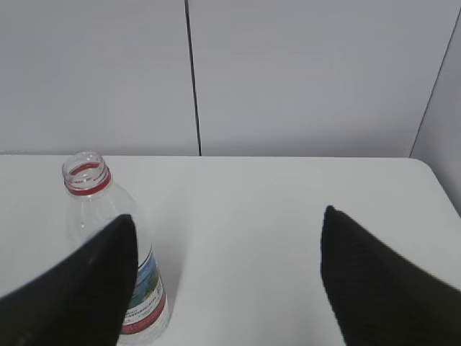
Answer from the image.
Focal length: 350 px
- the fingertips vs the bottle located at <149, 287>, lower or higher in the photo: higher
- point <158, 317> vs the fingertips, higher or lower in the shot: lower
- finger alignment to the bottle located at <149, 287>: left: 69 millimetres / down: 164 millimetres
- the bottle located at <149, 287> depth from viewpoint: 320 millimetres
